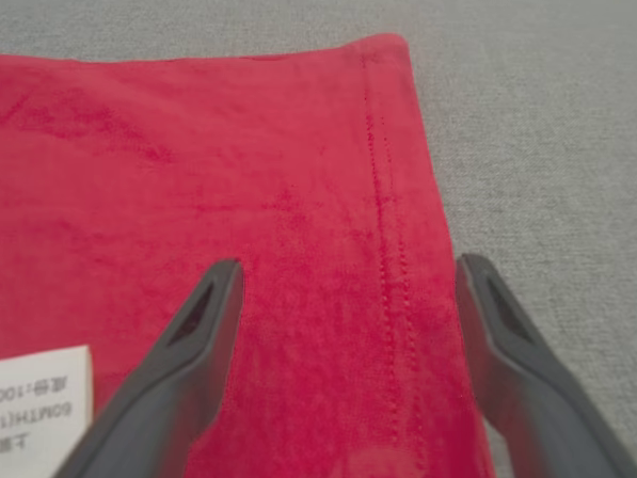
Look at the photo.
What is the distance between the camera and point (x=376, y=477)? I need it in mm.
Roughly 96 mm from the viewpoint.
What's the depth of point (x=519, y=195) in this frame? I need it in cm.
I'd estimate 14.7 cm.
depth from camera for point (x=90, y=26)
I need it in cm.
I'd estimate 23.2 cm.
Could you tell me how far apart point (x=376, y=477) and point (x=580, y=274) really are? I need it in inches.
2.8 in or so.
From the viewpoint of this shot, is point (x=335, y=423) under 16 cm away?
Yes.
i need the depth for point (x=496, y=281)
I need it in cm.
9.4 cm or so.
